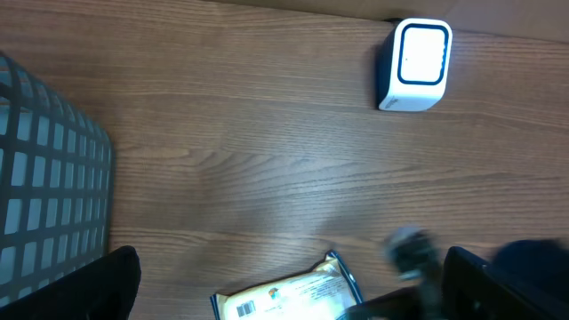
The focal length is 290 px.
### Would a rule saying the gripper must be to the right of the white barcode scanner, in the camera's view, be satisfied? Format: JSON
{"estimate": "no"}

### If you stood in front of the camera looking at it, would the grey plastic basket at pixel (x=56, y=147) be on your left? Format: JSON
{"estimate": "no"}

